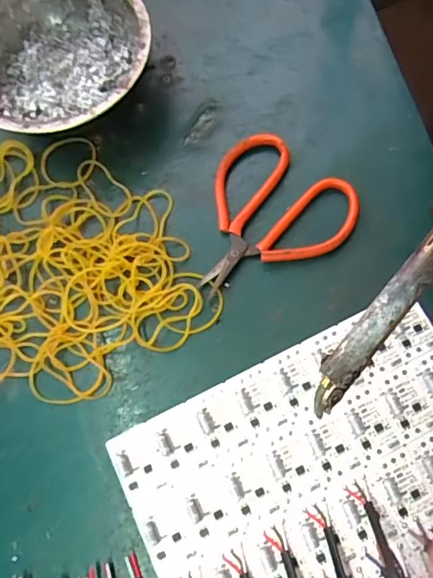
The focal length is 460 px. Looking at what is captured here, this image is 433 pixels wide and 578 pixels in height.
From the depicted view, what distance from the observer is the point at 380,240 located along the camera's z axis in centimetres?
28.7

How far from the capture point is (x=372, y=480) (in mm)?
242

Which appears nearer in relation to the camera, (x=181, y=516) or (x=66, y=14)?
(x=181, y=516)

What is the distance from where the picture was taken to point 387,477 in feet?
0.793

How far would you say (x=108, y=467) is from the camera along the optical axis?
0.879ft

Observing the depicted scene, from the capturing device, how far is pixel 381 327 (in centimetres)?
19.1

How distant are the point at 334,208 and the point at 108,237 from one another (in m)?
0.147

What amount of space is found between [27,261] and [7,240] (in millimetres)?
18

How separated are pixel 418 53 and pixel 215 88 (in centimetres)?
64.0

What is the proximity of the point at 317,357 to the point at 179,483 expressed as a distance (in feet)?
0.350

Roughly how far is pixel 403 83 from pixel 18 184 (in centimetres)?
27.1

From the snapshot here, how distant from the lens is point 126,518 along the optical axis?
0.844 ft

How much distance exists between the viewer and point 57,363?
11.33 inches

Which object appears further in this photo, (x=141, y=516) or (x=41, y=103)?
(x=41, y=103)

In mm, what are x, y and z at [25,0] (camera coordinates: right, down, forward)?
(-126, -193, 349)

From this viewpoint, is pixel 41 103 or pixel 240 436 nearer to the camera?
pixel 240 436

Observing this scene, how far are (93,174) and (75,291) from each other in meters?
0.084

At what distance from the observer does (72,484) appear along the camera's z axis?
26.8cm

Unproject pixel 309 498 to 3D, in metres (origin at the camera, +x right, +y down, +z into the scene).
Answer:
(0.052, 0.117, 0.245)

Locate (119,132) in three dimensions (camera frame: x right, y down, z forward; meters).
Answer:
(-0.064, -0.107, 0.342)

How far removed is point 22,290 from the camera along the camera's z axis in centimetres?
30.3
